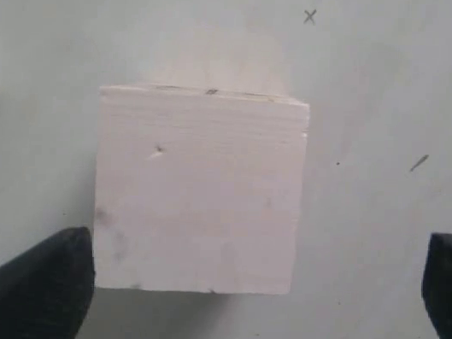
I'm curious how wide the large pale wood cube is. Use cm.
I'd estimate 7.8 cm.
Depth reading at the large pale wood cube in cm?
About 16.2 cm from the camera.
